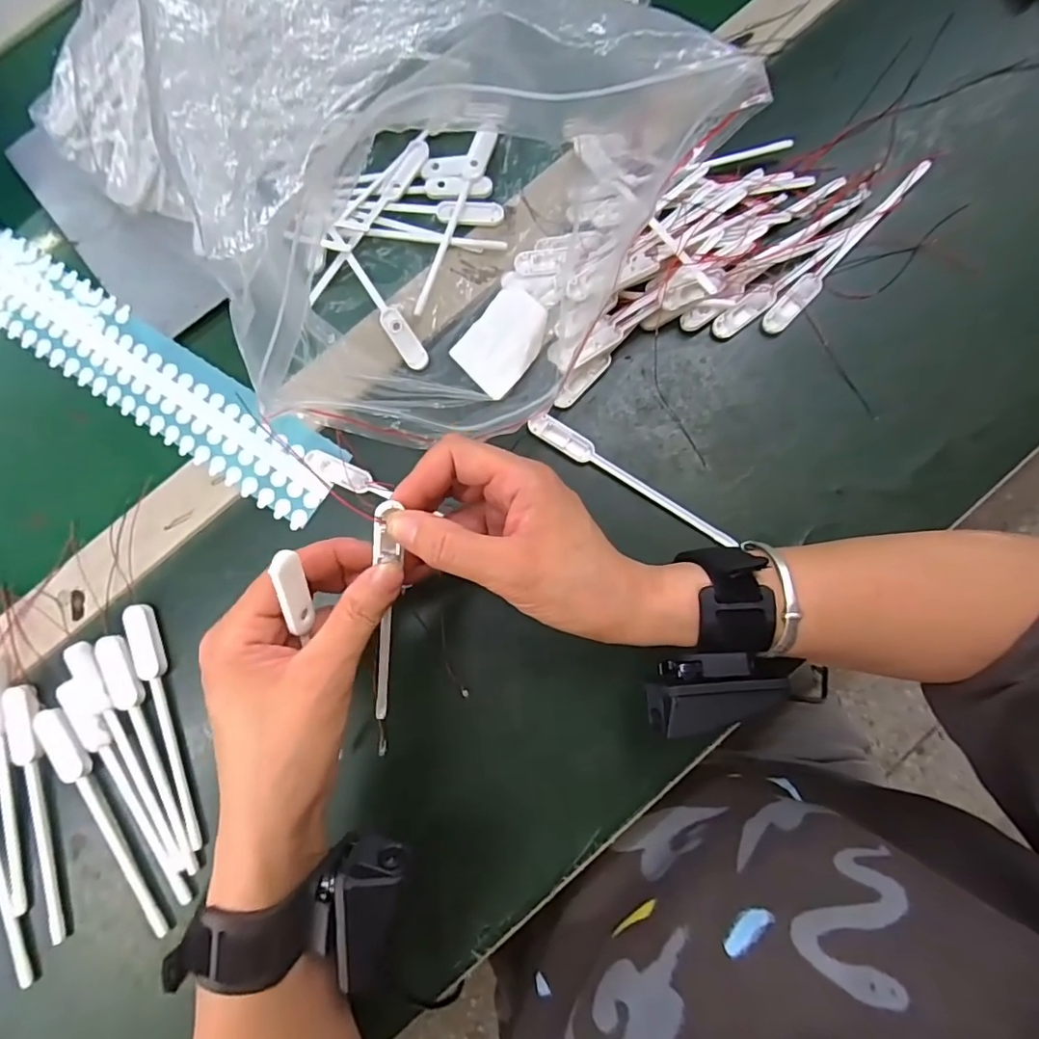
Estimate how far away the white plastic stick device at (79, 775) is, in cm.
31.3
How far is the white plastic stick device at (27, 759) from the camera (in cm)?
31.4
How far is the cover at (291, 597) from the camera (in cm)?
24.2
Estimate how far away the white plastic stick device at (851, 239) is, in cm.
34.0
